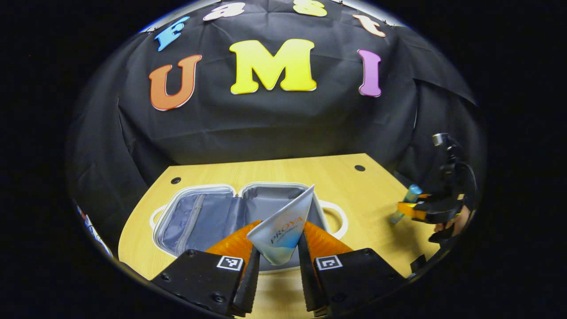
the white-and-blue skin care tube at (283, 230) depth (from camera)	0.092 metres
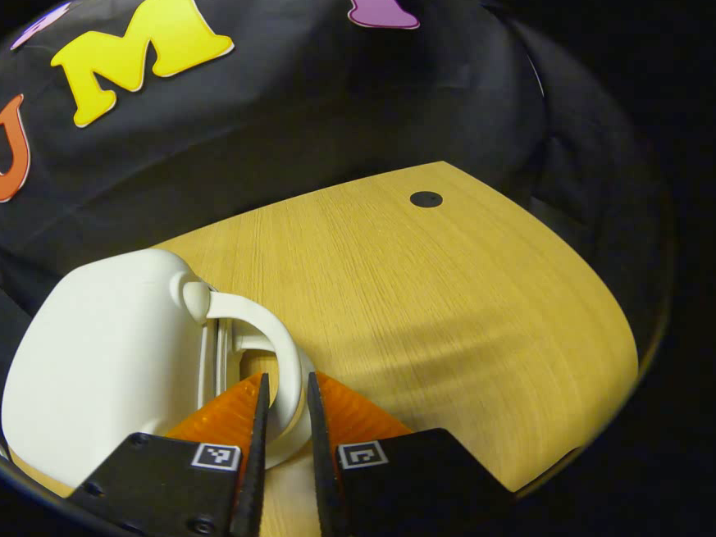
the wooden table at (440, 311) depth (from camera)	0.250 metres
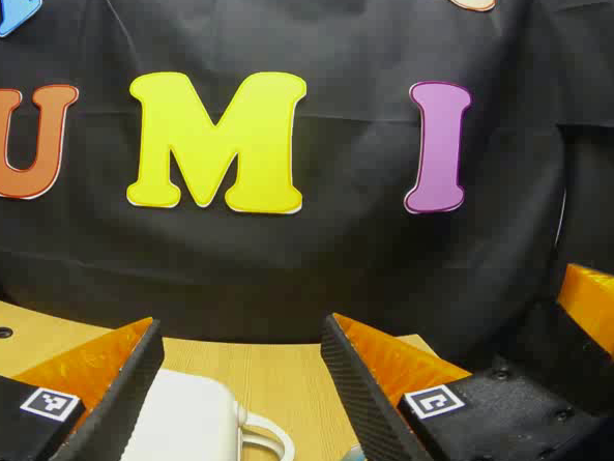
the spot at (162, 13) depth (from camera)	0.441 metres
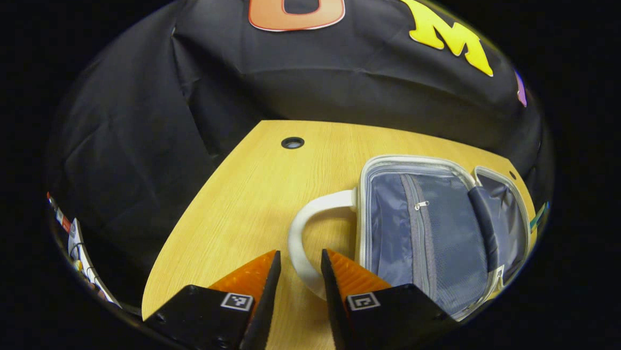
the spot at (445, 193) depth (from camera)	0.184 metres
